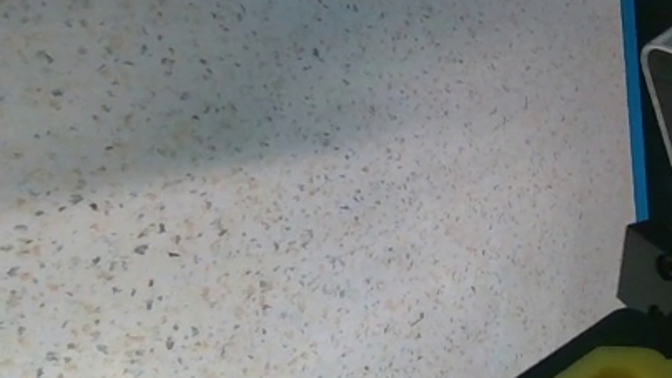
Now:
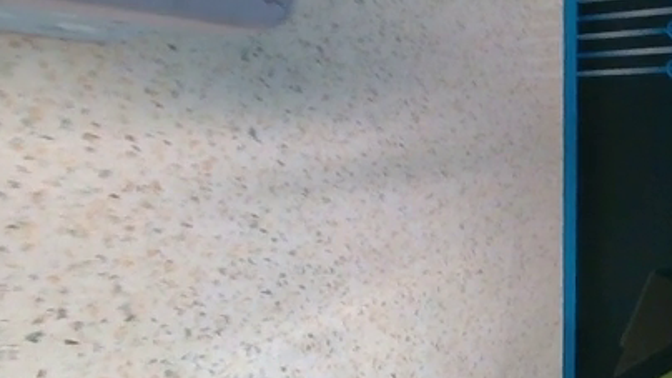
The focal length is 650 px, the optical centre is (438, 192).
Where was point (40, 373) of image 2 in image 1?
[150, 283]
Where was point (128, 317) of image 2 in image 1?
[221, 232]
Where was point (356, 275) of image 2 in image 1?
[429, 191]
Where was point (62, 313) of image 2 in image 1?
[162, 228]
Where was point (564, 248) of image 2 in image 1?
[633, 163]
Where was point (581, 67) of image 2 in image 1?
out of view
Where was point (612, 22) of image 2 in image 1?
out of view
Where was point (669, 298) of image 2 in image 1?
moved
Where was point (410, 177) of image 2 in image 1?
[472, 93]
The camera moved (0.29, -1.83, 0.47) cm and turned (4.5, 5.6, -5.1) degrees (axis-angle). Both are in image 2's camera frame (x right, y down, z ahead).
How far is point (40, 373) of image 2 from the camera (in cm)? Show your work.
Match in image 1: (150, 283)
Lens distortion: small
Corrected for the turn = (150, 283) rotated by (-4.5, -5.6, 5.1) degrees = (56, 311)
Disparity in y = 311 − 373 = -62 px
Pixels from centre = 311 − 192 = 119 px
Depth = (focal length × move down − pixels from centre × move ahead) ÷ disparity = (650 × (-1.83) − 119 × 0.47) ÷ (-62) = (-1189.5 − 55.93) ÷ (-62) = -1245.43 ÷ (-62) = 20.1 cm
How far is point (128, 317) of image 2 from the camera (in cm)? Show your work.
Match in image 1: (221, 232)
Lens distortion: small
Corrected for the turn = (221, 232) rotated by (-4.5, -5.6, 5.1) degrees = (141, 263)
Disparity in y = 263 − 317 = -54 px
Pixels from centre = 263 − 192 = 71 px
Depth = (focal length × move down − pixels from centre × move ahead) ÷ disparity = (650 × (-1.83) − 71 × 0.47) ÷ (-54) = (-1189.5 − 33.37) ÷ (-54) = -1222.87 ÷ (-54) = 22.6 cm
